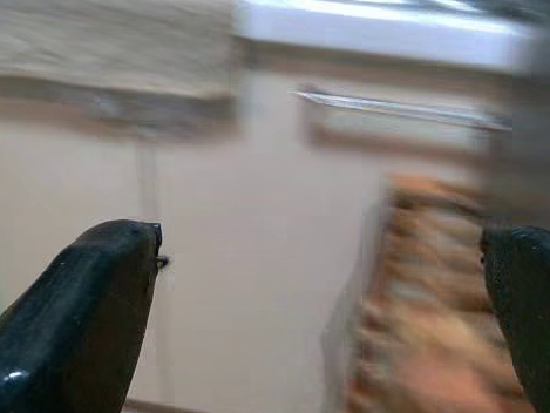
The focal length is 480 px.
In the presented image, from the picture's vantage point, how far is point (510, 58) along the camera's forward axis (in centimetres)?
40.3

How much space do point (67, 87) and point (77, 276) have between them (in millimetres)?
480

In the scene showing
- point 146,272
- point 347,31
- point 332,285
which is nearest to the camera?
point 146,272

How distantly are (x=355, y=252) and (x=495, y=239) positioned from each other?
471 millimetres

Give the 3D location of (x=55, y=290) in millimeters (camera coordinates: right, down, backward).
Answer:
(-30, 12, -67)

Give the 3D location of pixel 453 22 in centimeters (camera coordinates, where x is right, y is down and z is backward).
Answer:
(15.4, -15.8, -40.1)

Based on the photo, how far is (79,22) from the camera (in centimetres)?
44.7

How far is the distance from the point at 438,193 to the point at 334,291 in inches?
8.02

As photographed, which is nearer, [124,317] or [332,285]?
[124,317]

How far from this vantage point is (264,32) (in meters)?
0.433

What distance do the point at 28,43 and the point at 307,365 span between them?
544 millimetres

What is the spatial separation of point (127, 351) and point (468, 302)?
0.308m

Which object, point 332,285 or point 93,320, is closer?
point 93,320

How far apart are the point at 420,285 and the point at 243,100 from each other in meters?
0.251

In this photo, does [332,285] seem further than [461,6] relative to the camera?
Yes

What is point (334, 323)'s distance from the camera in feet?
2.099

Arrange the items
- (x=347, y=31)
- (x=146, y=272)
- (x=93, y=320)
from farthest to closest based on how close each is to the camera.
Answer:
(x=347, y=31) → (x=146, y=272) → (x=93, y=320)

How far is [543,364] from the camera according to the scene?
0.261ft

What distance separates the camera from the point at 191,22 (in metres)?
0.427

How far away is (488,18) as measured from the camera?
0.407 metres

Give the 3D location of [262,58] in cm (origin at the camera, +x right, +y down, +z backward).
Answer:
(-1.2, -14.2, -45.2)

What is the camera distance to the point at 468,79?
426 millimetres

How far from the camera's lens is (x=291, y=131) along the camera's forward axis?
49.1 centimetres
